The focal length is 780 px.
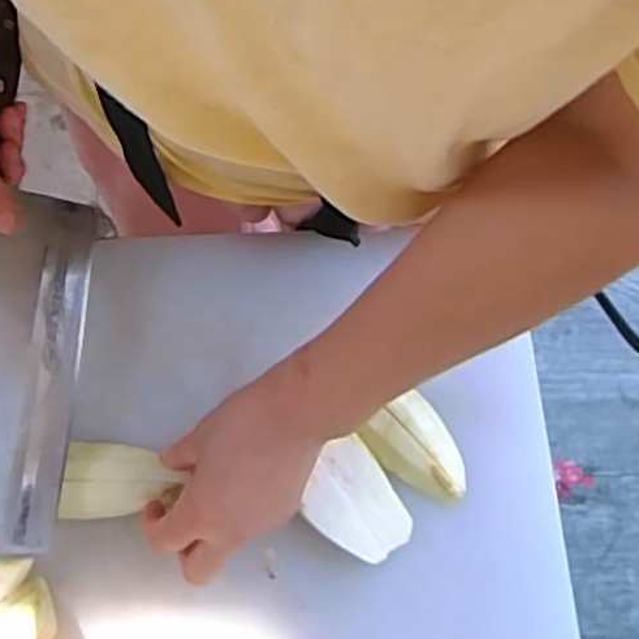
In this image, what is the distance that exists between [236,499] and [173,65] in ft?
0.802

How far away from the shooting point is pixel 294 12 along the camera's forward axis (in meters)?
0.206

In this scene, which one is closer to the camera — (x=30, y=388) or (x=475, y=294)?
(x=475, y=294)

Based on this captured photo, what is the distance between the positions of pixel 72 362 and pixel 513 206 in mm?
285

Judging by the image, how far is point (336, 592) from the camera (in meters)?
0.506

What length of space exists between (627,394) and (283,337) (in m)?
0.229

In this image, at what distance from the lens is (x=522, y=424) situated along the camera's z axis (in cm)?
53.5

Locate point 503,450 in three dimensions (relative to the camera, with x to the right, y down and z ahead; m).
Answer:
(0.112, 0.080, 0.533)

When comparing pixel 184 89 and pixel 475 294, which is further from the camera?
pixel 475 294

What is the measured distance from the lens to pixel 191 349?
51.7 centimetres

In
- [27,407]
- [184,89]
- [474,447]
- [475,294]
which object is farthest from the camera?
[474,447]

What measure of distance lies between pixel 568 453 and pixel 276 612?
8.29 inches

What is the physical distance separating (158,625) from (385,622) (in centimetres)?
13.7

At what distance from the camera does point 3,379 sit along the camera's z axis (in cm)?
44.1

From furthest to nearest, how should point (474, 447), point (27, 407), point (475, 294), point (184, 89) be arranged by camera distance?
point (474, 447) > point (27, 407) > point (475, 294) > point (184, 89)

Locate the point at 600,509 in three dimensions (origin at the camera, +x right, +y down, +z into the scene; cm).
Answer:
(17.1, 11.4, 54.2)

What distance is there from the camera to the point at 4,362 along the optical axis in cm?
44.2

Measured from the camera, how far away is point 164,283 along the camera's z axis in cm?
52.4

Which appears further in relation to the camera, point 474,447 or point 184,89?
point 474,447

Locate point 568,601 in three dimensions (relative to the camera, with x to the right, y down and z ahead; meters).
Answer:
(0.141, 0.162, 0.514)

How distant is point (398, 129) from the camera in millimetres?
265

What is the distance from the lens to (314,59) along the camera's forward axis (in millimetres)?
230

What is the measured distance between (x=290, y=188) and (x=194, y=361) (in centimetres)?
16.3
